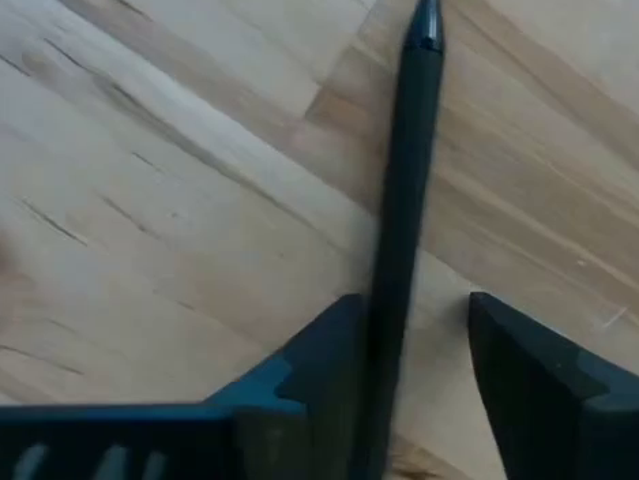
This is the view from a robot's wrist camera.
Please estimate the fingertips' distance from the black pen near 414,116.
46mm.

